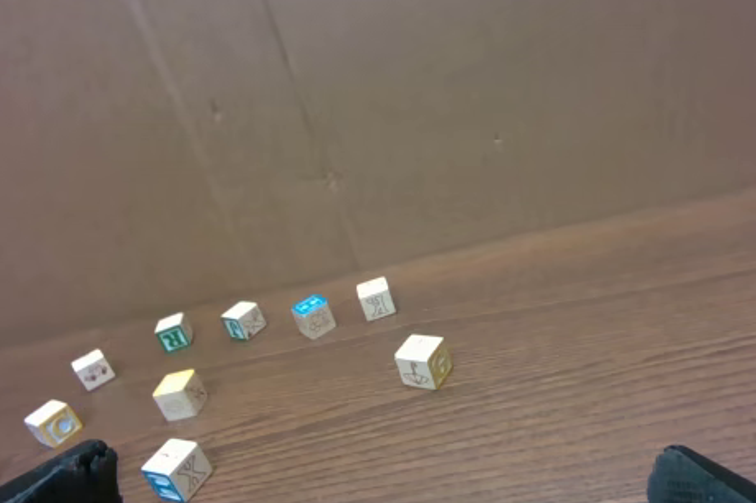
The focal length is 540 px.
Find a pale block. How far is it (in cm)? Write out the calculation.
Pixel: (176, 472)
Edge pixels: (156, 493), (199, 450)
Apparent size = √((199 - 156)² + (493 - 450)²) = 61 px
Actual size ≈ 4.3 cm
Distance from the camera = focal length × actual size / apparent size = 540 × 4.3 / 61 = 38.1 cm
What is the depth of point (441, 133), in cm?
57.0
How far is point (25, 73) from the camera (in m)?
0.603
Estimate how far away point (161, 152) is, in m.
0.625
